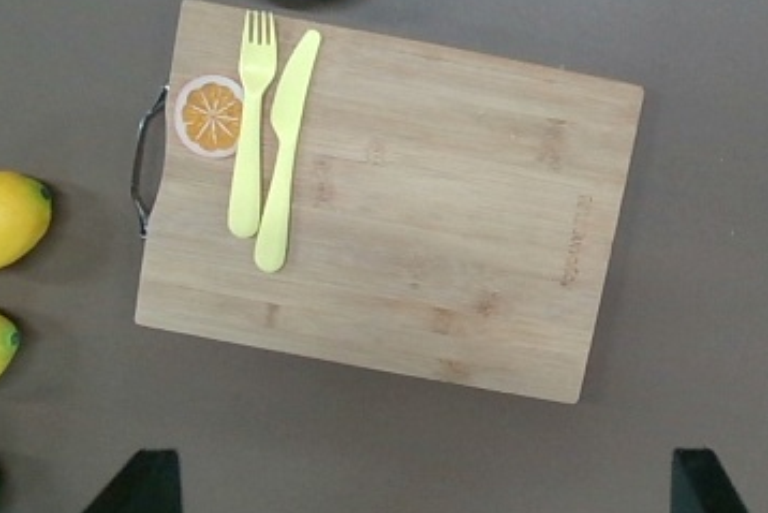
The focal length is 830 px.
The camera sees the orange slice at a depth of 58.1 centimeters.
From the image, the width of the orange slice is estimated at 4.7 centimeters.
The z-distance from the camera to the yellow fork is 57.6 centimeters.
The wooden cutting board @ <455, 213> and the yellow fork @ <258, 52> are 17.8 centimeters apart.
